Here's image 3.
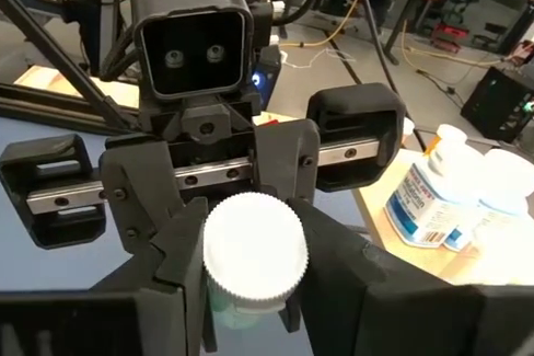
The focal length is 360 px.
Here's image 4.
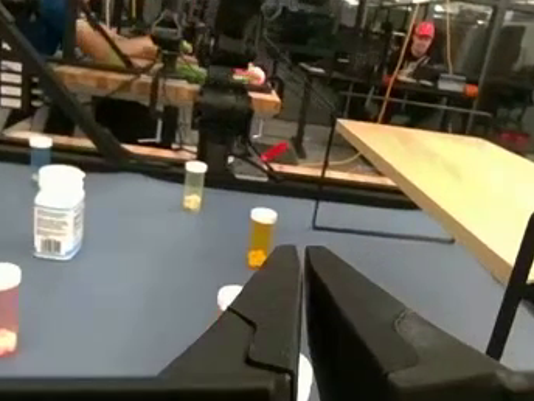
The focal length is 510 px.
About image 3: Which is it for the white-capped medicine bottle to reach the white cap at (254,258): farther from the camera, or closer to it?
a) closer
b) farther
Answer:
a) closer
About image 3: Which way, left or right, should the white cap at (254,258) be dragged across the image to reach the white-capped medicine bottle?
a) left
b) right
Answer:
b) right
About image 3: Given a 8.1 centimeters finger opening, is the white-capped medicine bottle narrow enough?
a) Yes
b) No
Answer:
a) Yes
